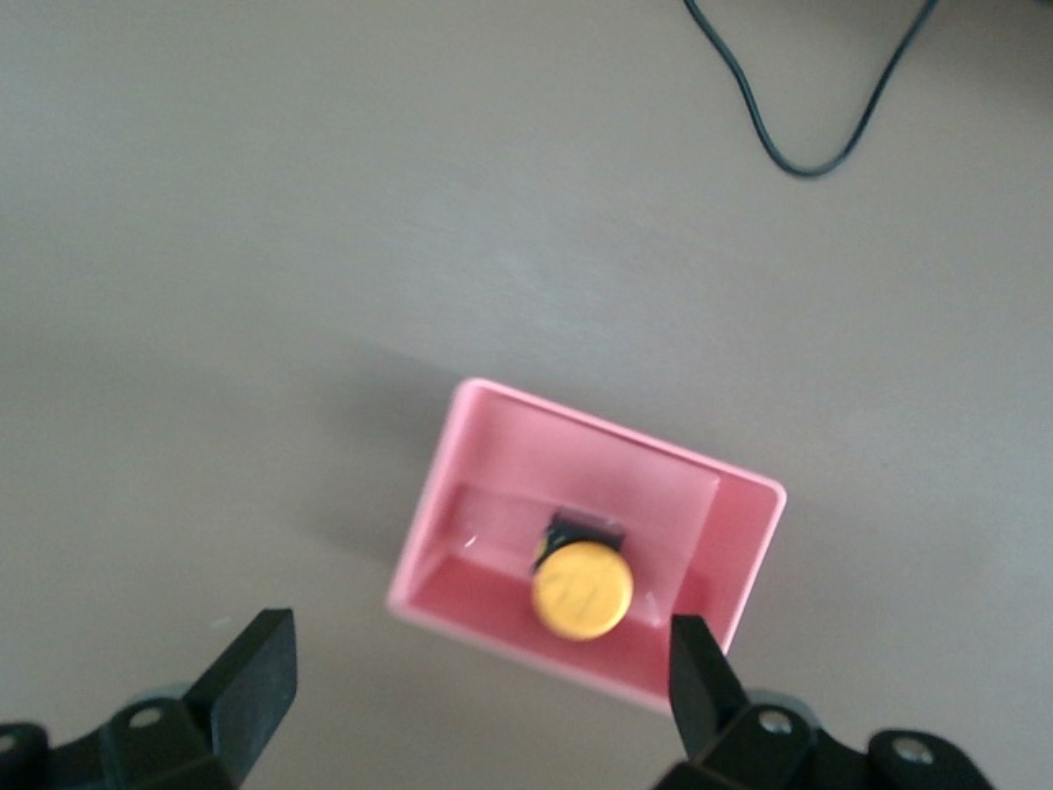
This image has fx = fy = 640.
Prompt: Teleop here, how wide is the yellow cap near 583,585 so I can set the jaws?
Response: about 1.6 in

